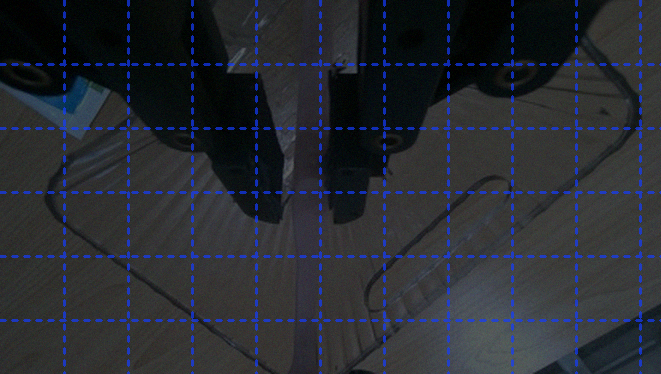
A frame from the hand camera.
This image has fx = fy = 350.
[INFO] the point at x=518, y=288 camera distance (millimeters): 237
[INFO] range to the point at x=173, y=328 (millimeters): 235
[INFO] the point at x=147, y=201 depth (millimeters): 198
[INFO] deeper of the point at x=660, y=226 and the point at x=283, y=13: point at x=660, y=226
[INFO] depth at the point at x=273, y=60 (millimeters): 172
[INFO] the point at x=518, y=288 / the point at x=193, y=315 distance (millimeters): 221
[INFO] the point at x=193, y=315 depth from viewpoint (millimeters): 230
